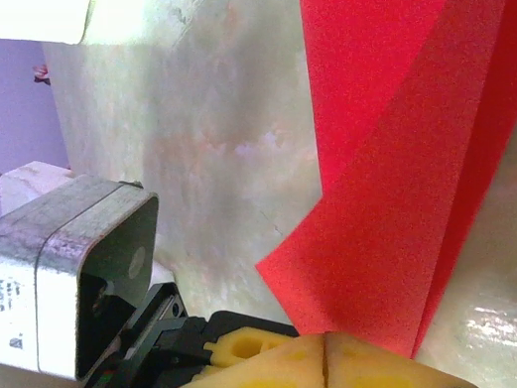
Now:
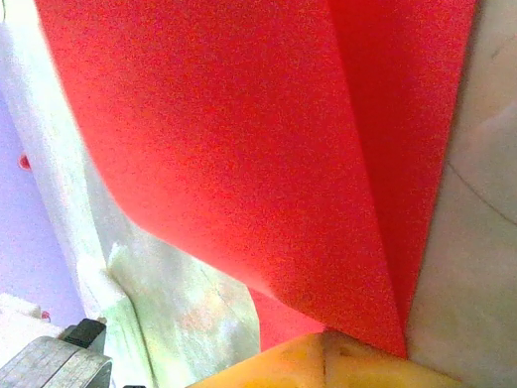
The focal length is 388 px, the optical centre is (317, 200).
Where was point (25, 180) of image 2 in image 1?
hidden
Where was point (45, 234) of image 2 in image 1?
hidden
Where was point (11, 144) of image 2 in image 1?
[56, 159]
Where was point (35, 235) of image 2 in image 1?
hidden
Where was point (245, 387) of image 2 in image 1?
on the gripper
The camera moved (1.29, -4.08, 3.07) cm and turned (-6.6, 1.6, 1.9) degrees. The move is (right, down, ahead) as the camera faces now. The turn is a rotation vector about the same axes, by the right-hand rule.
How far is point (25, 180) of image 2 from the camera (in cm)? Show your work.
Same point in image 1: hidden, so can't triangulate
Depth ≈ 60.2 cm
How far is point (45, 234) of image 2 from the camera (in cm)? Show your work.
Same point in image 1: hidden, so can't triangulate
Depth ≈ 61.7 cm
